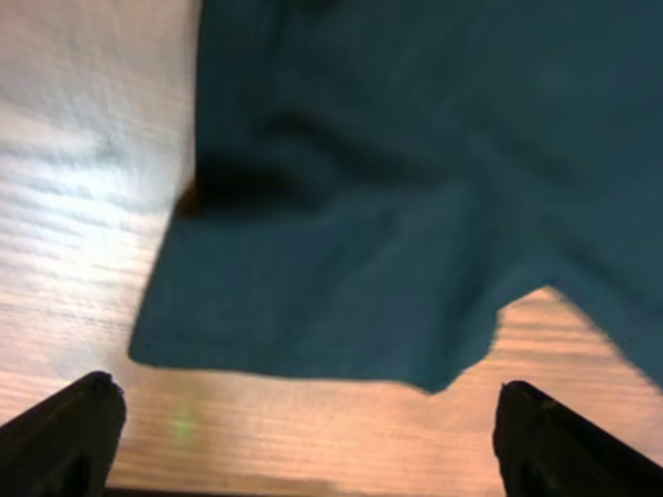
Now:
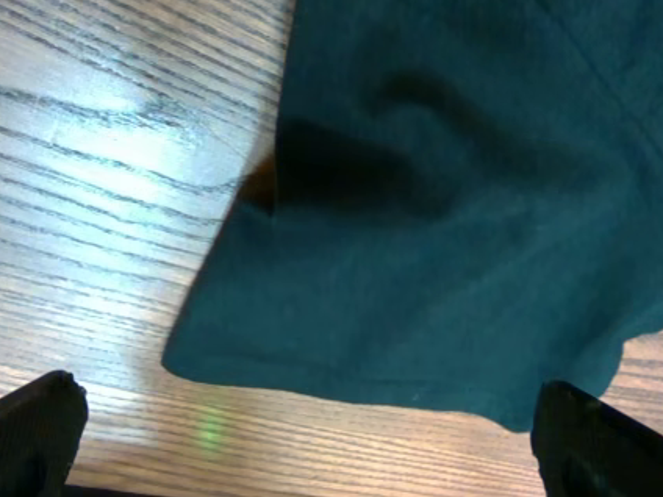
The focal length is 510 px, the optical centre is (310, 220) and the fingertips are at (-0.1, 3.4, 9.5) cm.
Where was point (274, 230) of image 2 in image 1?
[203, 237]
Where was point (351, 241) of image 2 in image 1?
[264, 239]
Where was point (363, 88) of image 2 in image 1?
[253, 125]
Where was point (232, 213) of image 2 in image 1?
[170, 227]
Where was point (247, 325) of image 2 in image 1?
[194, 317]
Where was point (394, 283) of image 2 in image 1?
[305, 270]
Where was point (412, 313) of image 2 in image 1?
[324, 294]
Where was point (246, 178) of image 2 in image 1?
[178, 198]
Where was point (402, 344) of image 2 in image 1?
[323, 321]
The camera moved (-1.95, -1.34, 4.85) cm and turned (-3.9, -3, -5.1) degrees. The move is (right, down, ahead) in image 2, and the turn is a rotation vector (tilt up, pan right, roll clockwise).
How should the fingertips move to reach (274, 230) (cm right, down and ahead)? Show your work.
Same point in image 1: (203, 237)
Lens distortion: small
Corrected for the turn = (203, 237) rotated by (3.9, 3, 5.1) degrees = (231, 194)
Disparity in x = 231 - 274 = -43 px
Pixels from centre = 231 - 310 = -79 px
Depth = (focal length · move right - pixels from centre · move ahead) / disparity = (510 · (-1.95) - (-79) · 4.85) / (-43) = (-994.5 - (-383.15)) / (-43) = -611.35 / (-43) = 14.2 cm
Right of the camera = (x - centre x) · depth / focal length = (274 - 310) · 14.2 / 510 = -1.0 cm
Down from the camera = (y - centre y) · depth / focal length = (230 - 220) · 14.2 / 510 = 0.3 cm
Offset = (right, down, depth) - fingertips = (-1.0, 0.3, 14.2) - (-0.1, 3.4, 9.5) = (-0.9, -3.1, 4.7) cm
Between the fingers? no
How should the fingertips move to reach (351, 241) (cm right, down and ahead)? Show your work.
Same point in image 1: (264, 239)
Lens distortion: small
Corrected for the turn = (264, 239) rotated by (3.9, 3, 5.1) degrees = (291, 201)
Disparity in x = 291 - 351 = -60 px
Pixels from centre = 291 - 310 = -19 px
Depth = (focal length · move right - pixels from centre · move ahead) / disparity = (510 · (-1.95) - (-19) · 4.85) / (-60) = (-994.5 - (-92.15)) / (-60) = -902.35 / (-60) = 15.0 cm
Right of the camera = (x - centre x) · depth / focal length = (351 - 310) · 15.0 / 510 = 1.2 cm
Down from the camera = (y - centre y) · depth / focal length = (241 - 220) · 15.0 / 510 = 0.6 cm
Offset = (right, down, depth) - fingertips = (1.2, 0.6, 15.0) - (-0.1, 3.4, 9.5) = (1.3, -2.8, 5.5) cm
Between the fingers? no
